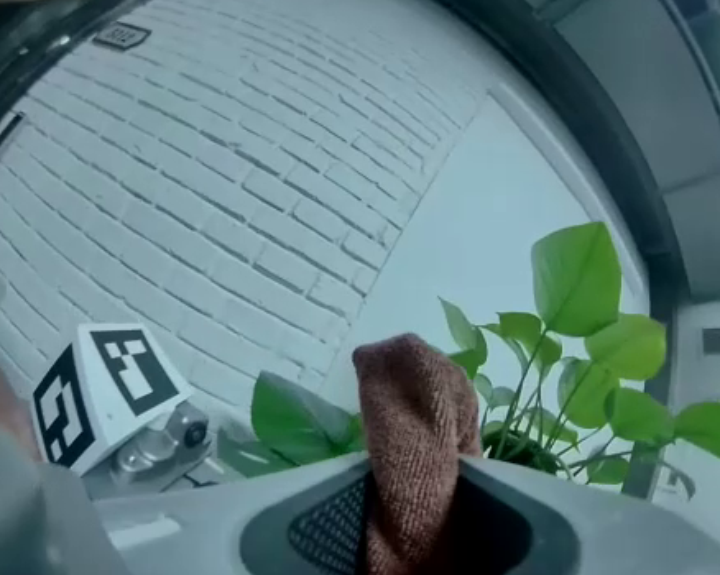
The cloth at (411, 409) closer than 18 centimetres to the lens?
yes

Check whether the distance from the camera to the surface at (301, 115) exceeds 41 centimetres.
yes

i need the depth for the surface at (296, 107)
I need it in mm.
601

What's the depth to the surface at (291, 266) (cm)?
52.2

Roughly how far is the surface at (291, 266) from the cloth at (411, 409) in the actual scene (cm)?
47.7

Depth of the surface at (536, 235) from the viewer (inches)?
31.8

